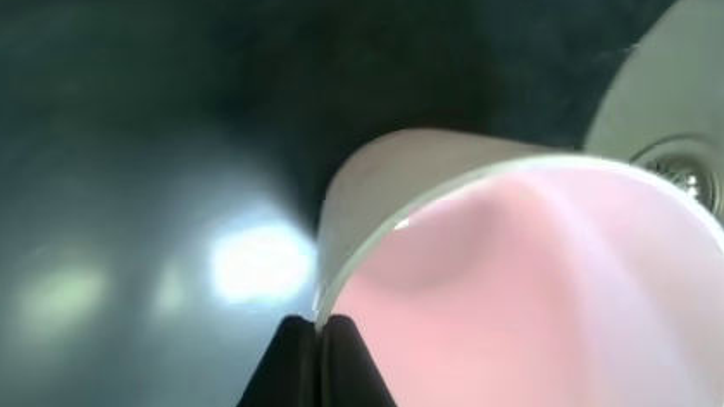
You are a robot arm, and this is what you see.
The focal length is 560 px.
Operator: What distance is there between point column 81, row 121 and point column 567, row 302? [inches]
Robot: 5.3 inches
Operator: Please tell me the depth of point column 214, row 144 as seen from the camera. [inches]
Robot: 6.4 inches
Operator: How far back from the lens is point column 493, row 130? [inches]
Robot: 7.4 inches
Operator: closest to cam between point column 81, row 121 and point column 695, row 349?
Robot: Point column 695, row 349
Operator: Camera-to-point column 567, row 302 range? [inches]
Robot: 5.4 inches
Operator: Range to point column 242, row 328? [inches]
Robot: 7.1 inches
